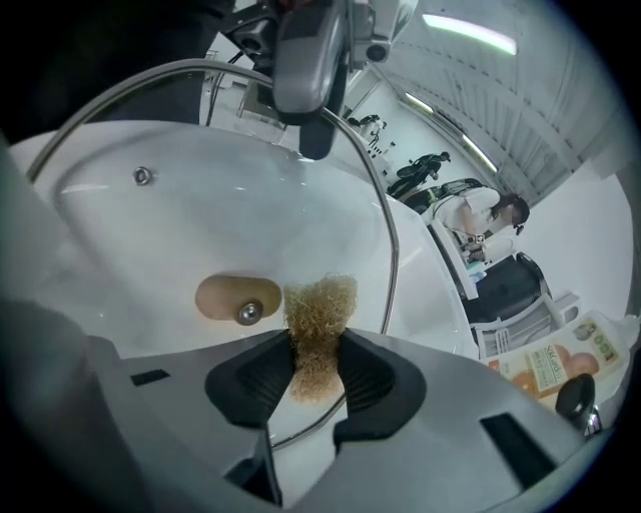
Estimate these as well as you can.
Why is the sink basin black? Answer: The sink basin is actually white, not black.
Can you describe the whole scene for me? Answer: A gripper with black fingers holds a tan, wiry scrubber over a white sink with a metal drain fitting and an oblong brownish patch in its basin. A plastic bottle with a picture of round orange-brown items on its label is at the right. Behind it is a bright white room with strip lights on the ceiling and people in the background.
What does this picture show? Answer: It shows a gripper holding a fibrous tan scrubber above a white sink, with people in a bright room behind.
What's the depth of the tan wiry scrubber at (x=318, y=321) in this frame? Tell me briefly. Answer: In camera coordinates, the tan wiry scrubber at (x=318, y=321) has a depth of 9.5 centimetres.
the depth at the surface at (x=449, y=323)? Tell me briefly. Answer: The surface at (x=449, y=323) sits 23.0 centimetres from the camera.
